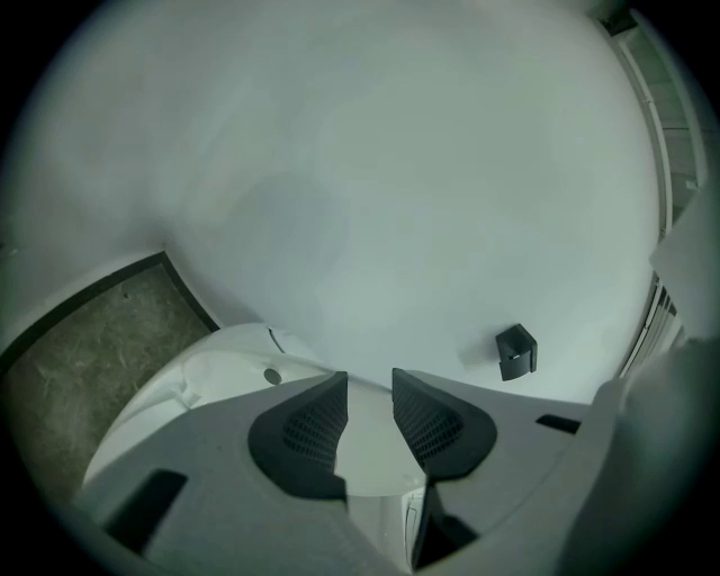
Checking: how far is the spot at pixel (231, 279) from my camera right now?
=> Maybe 0.48 m.
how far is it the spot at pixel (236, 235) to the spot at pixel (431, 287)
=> That's roughly 0.56 m.
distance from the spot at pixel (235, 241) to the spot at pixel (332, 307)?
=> Estimated: 0.35 m.
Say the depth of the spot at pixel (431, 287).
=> Roughly 0.43 m.
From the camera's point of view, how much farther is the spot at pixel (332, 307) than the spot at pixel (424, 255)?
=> I'd say 0.09 m.
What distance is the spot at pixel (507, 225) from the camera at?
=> It's about 0.33 m away.
